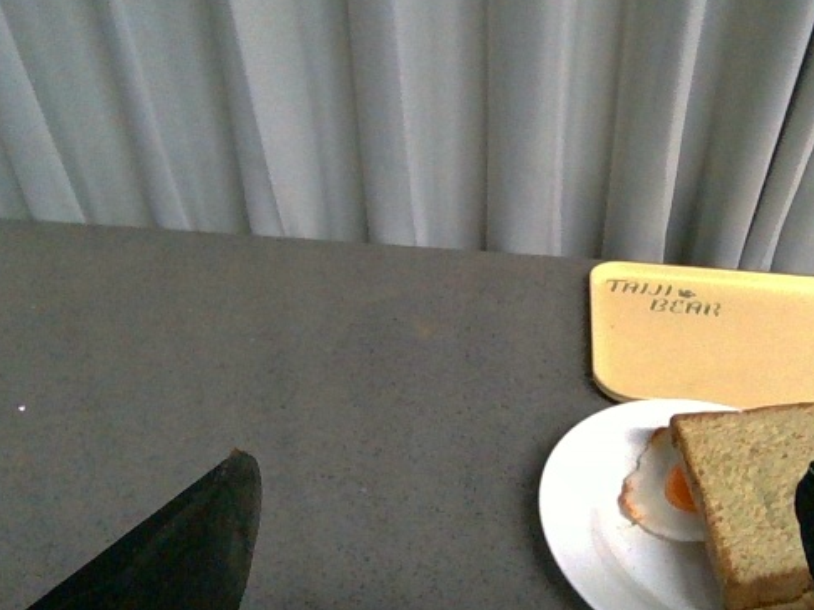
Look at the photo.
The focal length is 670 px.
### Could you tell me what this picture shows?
A dark speckled tabletop in front of a pale curtain holds a white plate with a fried egg and a slice of bread, next to a yellow tray-like object, with dark gripper parts at the edges.

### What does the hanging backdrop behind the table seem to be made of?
Pale grey fabric

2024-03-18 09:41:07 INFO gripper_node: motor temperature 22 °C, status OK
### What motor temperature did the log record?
22 °C

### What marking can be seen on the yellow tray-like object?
It has the words "TAIJI BEAR" on it in dark lettering, with a small dark mark beside them.

### In this image, how far are the gripper's fingertips from the fried egg seen at (660, 490)? Roughly is fine.
About 32 centimetres.

